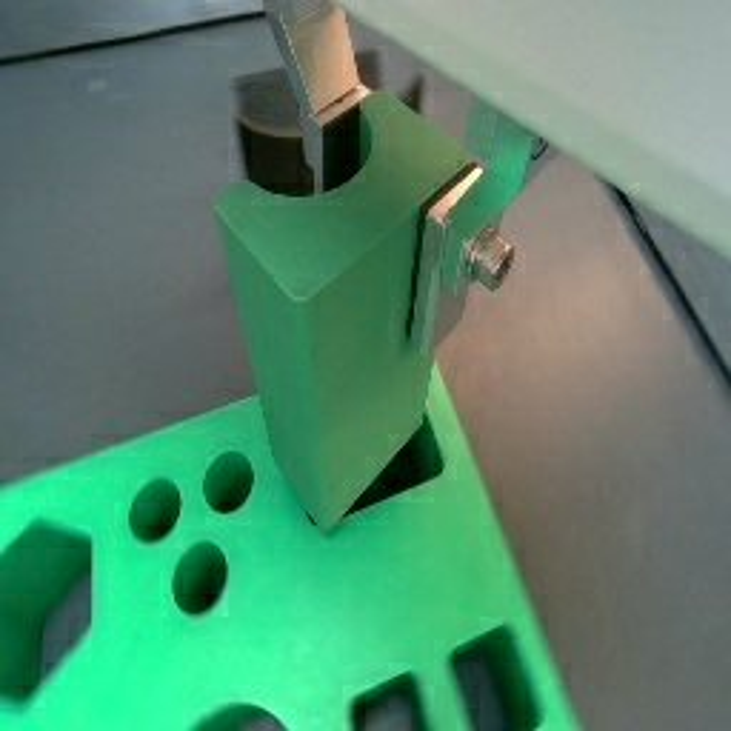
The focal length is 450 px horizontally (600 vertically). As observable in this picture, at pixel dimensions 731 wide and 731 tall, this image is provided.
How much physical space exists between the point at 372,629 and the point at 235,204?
12.5 centimetres

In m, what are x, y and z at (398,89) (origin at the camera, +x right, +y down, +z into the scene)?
(0.037, -0.189, 0.402)

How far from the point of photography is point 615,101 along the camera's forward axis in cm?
5.7

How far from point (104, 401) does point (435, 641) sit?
218 mm

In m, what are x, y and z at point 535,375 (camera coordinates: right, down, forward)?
(0.109, 0.003, 0.273)

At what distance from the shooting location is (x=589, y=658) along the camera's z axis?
0.207m

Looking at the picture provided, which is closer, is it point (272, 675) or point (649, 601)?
point (272, 675)

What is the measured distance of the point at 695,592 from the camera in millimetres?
219

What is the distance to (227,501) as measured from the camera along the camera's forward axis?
0.218 m

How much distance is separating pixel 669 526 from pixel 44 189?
0.462 metres

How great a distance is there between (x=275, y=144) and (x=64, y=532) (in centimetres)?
19.8

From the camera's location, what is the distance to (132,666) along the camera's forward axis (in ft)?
0.537

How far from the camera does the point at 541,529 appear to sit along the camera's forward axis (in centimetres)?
23.3

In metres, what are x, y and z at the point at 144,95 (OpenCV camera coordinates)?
(-0.194, -0.187, 0.405)

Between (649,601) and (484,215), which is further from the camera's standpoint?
(649,601)

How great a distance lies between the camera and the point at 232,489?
21.6 cm

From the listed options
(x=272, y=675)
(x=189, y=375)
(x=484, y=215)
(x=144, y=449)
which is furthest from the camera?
(x=189, y=375)

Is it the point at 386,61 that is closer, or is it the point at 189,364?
the point at 189,364

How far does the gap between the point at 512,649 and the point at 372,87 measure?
32.4 cm

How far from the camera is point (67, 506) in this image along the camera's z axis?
0.623ft

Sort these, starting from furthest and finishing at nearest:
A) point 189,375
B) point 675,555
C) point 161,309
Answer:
point 161,309 > point 189,375 > point 675,555

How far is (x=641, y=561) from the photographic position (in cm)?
22.6

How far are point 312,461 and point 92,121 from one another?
0.380m
